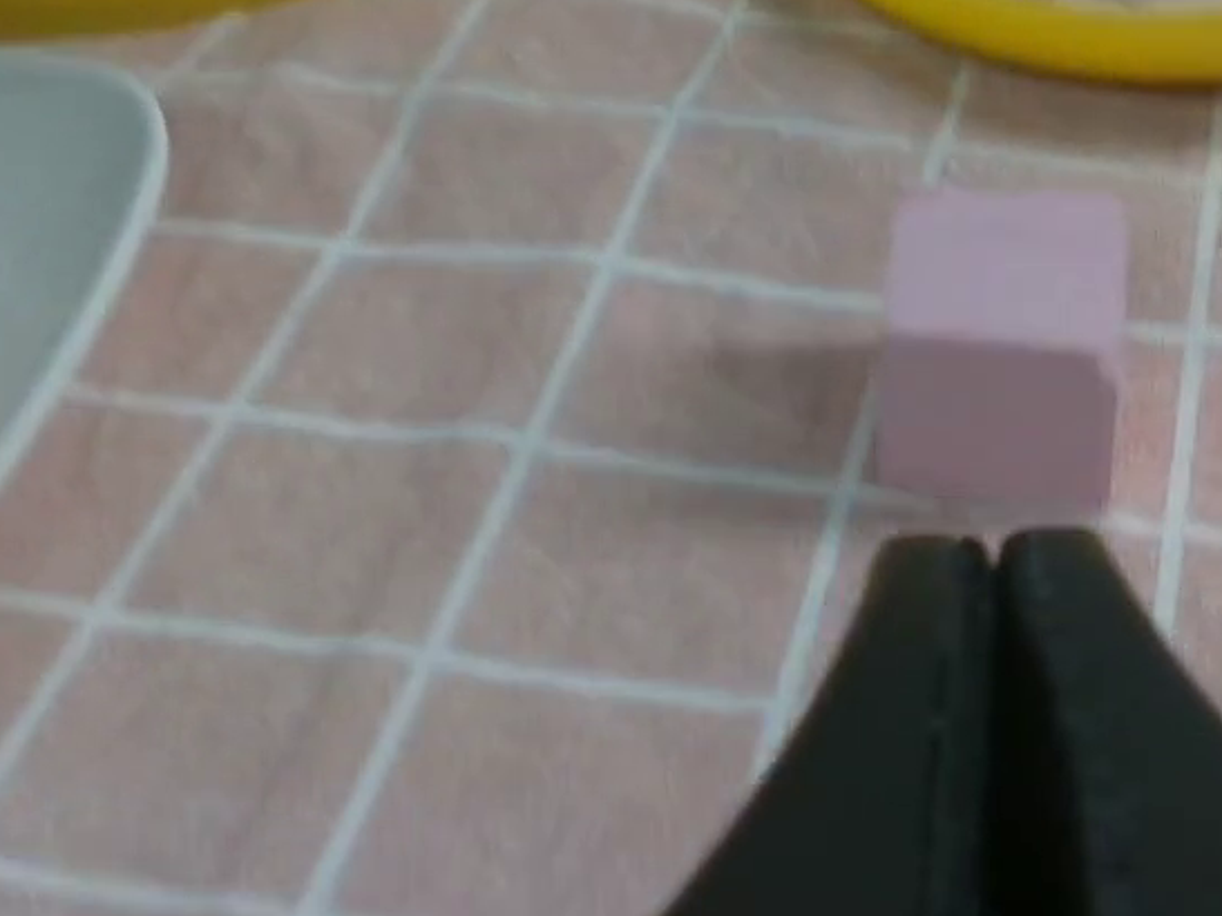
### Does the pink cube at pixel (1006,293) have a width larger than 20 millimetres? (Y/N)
Y.

